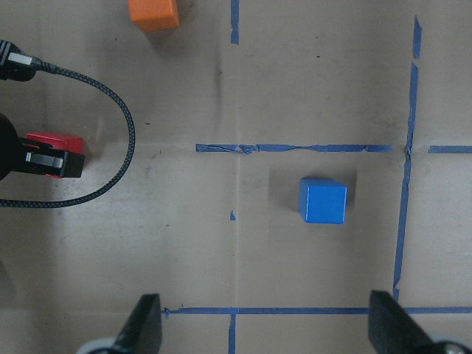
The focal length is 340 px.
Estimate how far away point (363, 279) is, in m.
0.495
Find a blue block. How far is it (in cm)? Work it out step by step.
Location: (321, 195)
Edge pixels: (299, 200), (345, 202)
Apparent size = √((345 − 299)² + (202 − 200)²) = 46 px
True size ≈ 6.0 cm
Depth = focal length × true size / apparent size = 340 × 6.0 / 46 = 44.3 cm
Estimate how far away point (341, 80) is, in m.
0.449
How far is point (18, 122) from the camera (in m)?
0.457
